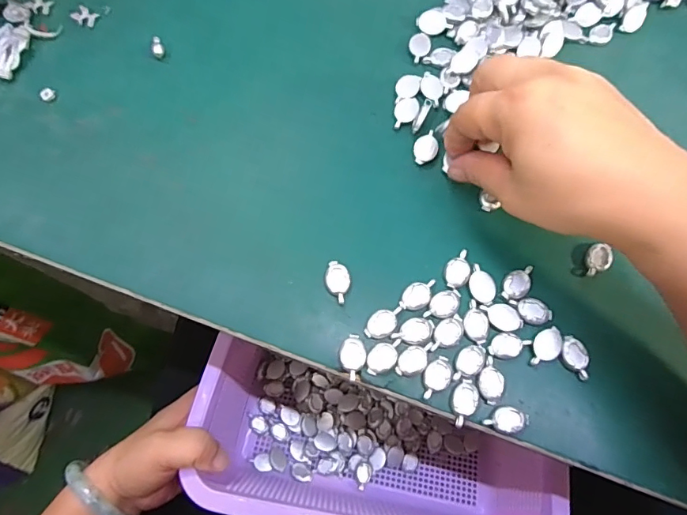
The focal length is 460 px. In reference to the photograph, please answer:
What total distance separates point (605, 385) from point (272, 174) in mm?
217

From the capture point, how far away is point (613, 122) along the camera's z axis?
0.192 metres

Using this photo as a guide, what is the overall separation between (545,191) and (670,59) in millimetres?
203

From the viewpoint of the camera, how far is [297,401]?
39.2 cm

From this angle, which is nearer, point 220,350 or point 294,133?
point 294,133

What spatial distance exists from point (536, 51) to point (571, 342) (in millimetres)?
190

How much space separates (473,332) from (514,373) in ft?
0.096

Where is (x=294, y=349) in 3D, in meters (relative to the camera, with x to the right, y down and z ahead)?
(-0.026, 0.049, 0.242)

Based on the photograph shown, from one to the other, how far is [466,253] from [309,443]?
222 millimetres

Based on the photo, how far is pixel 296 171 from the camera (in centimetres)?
27.0

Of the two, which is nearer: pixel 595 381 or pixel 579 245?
pixel 595 381

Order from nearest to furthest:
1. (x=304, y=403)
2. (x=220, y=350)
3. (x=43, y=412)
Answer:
(x=220, y=350), (x=304, y=403), (x=43, y=412)

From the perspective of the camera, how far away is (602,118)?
7.59 inches

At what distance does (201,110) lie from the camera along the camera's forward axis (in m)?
0.280

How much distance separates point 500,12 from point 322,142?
0.151 m

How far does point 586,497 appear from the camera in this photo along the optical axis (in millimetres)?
487

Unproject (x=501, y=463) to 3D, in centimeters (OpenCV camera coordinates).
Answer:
(13.3, 17.3, 38.4)

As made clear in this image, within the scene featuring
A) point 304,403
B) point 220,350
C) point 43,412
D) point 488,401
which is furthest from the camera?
point 43,412

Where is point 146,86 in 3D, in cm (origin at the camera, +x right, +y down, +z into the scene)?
(-12.2, -10.6, 28.4)

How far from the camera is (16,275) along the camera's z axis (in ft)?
1.735

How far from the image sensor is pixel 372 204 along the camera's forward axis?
10.60 inches

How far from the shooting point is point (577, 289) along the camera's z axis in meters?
0.258

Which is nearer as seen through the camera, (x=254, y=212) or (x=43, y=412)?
(x=254, y=212)
